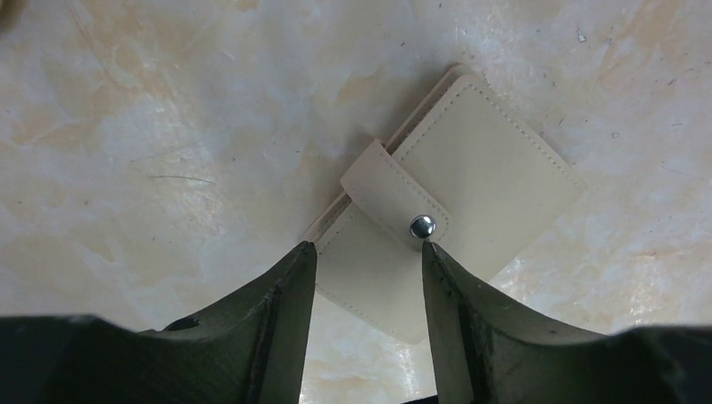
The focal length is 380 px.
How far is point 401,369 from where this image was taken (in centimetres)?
20.9

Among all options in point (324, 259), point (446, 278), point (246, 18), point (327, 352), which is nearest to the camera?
point (446, 278)

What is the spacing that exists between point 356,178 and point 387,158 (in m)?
0.014

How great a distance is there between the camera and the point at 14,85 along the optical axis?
138 millimetres

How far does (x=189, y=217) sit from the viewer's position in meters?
0.163

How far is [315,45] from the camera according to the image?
5.43 inches

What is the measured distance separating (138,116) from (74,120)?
0.023 metres

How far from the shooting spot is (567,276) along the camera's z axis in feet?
0.621

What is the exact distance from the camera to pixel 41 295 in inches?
6.88

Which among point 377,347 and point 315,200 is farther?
point 377,347

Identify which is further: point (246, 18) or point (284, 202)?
point (284, 202)

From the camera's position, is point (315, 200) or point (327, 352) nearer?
point (315, 200)

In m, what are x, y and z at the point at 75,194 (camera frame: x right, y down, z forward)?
(-0.113, -0.003, 0.156)

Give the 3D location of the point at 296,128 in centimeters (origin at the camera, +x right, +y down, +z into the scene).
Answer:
(-2.3, -2.9, 15.0)

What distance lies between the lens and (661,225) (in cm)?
18.0

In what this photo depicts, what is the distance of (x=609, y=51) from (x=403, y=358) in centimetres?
17.1

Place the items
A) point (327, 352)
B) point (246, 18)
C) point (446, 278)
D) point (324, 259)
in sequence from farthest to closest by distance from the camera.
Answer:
point (327, 352) > point (324, 259) > point (246, 18) > point (446, 278)

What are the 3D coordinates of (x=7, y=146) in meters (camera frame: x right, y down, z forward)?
(-0.131, -0.021, 0.146)

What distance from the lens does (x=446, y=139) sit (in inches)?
5.39

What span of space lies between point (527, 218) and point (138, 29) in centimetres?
15.9

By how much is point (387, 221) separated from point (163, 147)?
0.300 feet

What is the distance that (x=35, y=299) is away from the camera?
175mm

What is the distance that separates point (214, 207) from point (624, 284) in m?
0.207
